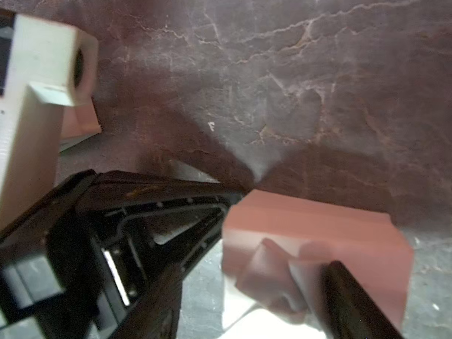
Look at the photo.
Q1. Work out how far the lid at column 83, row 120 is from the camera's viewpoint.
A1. 177mm.

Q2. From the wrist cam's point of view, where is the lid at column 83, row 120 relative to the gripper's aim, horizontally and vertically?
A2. 119mm to the left, then 19mm up.

